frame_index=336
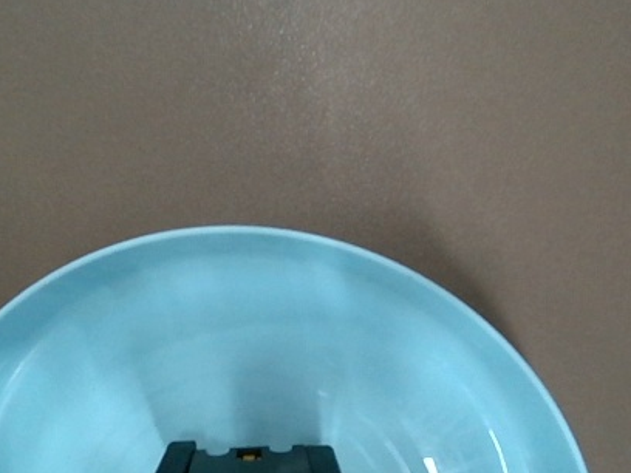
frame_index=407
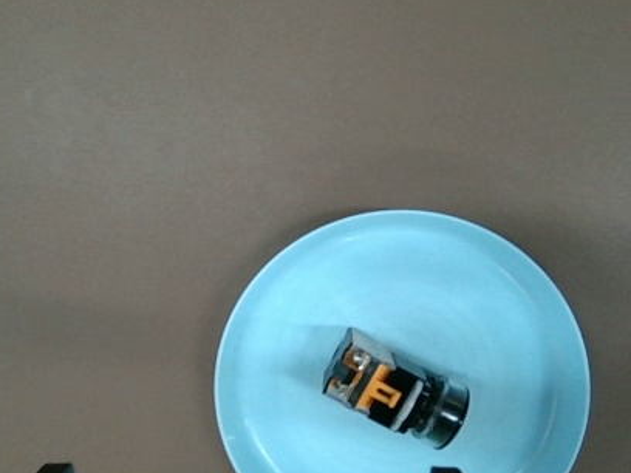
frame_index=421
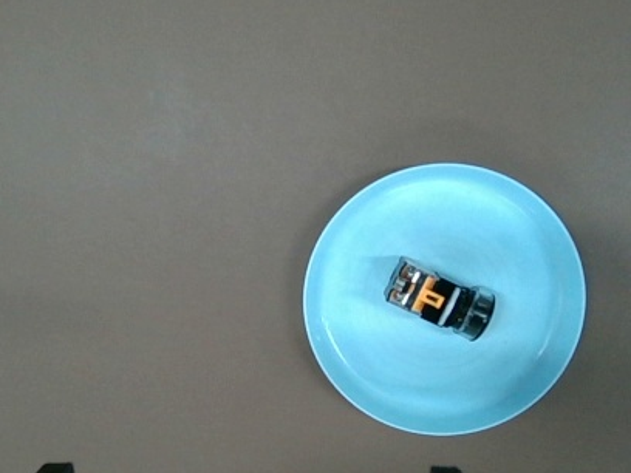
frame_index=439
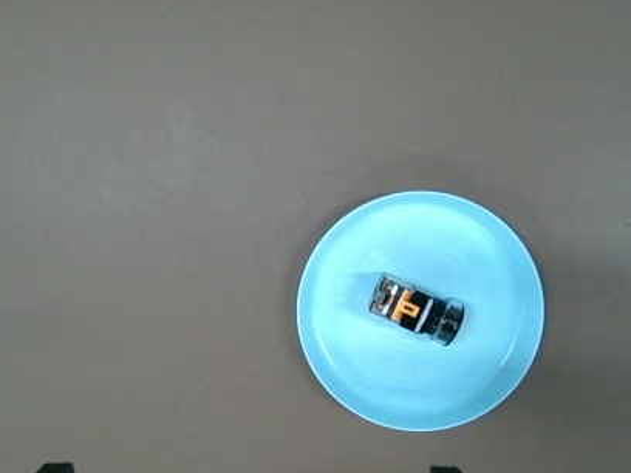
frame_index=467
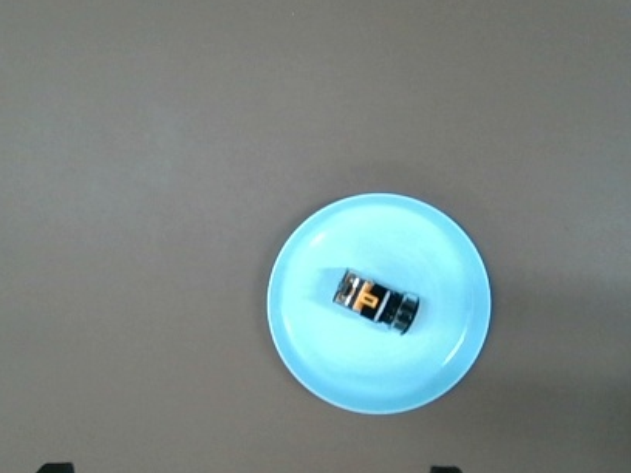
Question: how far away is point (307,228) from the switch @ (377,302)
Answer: Best guess: 0.087 m.

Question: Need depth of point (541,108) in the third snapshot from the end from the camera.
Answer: Estimated at 0.407 m.

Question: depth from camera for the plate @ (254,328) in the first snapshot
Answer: Approximately 0.161 m.

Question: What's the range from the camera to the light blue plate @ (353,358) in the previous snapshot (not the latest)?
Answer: The depth is 0.478 m.

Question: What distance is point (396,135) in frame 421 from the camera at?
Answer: Close to 0.416 m.

